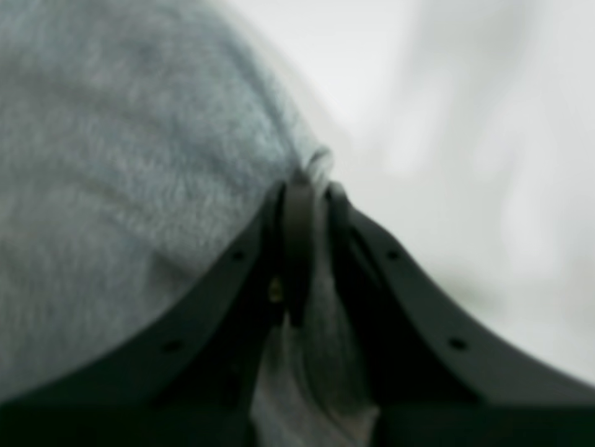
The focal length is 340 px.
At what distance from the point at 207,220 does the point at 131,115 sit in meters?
0.05

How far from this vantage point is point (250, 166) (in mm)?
119

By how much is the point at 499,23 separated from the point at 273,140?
0.10 metres

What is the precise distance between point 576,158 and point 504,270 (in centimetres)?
4.9

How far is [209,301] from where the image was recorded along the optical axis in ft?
0.23

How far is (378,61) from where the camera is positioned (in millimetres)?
133

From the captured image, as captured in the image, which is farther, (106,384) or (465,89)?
(465,89)

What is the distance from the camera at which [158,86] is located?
124 mm

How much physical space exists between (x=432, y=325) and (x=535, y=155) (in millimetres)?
99

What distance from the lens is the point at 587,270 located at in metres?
0.12

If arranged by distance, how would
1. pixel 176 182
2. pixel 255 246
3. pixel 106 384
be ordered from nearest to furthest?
pixel 106 384 < pixel 255 246 < pixel 176 182

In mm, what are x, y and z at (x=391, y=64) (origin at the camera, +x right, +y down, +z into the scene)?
(37, -63, 132)

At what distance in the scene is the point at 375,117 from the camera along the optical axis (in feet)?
0.44

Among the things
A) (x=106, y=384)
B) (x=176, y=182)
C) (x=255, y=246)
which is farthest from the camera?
(x=176, y=182)

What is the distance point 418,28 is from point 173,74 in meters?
0.09

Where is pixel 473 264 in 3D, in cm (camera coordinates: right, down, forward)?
(6.7, 1.5, 12.6)

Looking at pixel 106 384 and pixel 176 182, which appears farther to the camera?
pixel 176 182

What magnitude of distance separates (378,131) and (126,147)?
94mm

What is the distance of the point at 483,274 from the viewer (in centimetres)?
12.5

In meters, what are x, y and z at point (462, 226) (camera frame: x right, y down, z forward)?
(0.063, 0.001, 0.127)

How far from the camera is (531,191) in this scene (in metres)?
0.12

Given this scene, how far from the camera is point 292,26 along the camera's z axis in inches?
5.46
